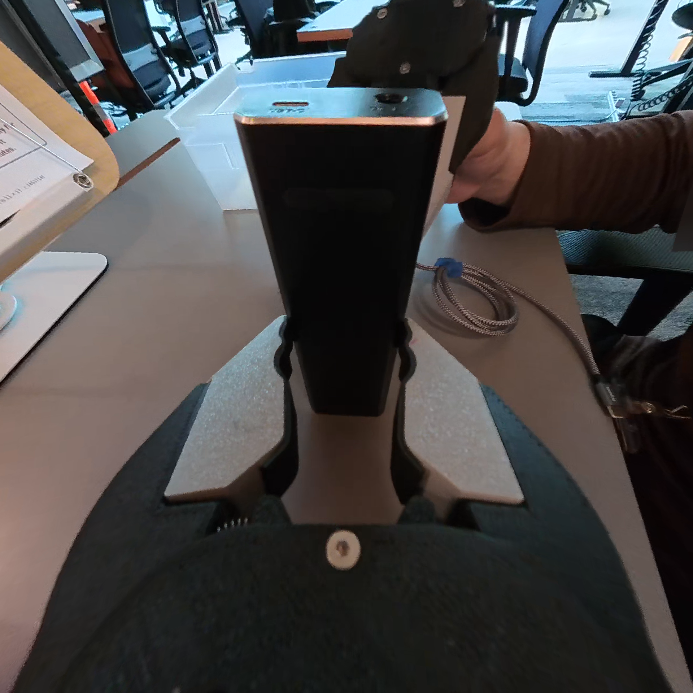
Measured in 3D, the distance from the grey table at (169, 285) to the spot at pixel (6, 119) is 0.156 m.
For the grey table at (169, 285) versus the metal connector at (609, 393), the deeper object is the grey table.
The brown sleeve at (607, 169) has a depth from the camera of 0.268 m.
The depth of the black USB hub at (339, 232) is 0.090 m.
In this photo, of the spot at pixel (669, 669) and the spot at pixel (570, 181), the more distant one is the spot at pixel (570, 181).
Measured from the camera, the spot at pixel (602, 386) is 0.192 m away.
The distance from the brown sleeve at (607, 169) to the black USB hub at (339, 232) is 0.328 m.
